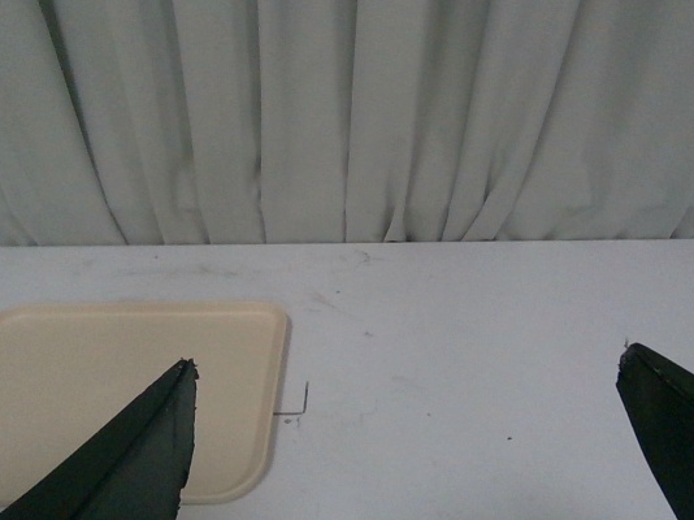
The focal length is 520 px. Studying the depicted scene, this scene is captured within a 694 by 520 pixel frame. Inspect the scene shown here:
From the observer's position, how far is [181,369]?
0.093 m

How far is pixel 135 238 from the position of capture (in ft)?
2.148

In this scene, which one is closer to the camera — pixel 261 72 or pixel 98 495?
pixel 98 495

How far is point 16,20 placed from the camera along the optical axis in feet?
1.580

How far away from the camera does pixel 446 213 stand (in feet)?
2.084

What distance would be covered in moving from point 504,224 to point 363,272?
0.623ft

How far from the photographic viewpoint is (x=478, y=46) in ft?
1.685

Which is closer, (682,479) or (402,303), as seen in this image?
(682,479)

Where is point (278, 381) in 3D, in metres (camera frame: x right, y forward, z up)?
(-0.060, 0.455, -0.106)

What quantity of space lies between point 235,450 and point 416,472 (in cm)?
13.7

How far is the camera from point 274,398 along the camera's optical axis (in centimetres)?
43.7

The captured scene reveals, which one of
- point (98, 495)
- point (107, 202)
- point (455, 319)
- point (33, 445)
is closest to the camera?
point (98, 495)

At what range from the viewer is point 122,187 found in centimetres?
60.5

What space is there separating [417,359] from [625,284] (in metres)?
0.275

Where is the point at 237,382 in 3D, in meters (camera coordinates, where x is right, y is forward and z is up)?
(-0.097, 0.457, -0.108)

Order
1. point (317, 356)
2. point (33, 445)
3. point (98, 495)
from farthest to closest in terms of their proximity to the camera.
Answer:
point (317, 356) > point (33, 445) > point (98, 495)

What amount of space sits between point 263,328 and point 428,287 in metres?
0.187

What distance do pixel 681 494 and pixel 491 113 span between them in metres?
0.501

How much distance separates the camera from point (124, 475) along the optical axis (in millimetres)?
72

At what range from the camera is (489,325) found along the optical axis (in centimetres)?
52.3

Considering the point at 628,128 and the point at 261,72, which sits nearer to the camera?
the point at 261,72

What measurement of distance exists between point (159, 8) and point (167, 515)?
0.515 metres

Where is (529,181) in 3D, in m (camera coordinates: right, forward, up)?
(0.213, 0.602, 0.092)
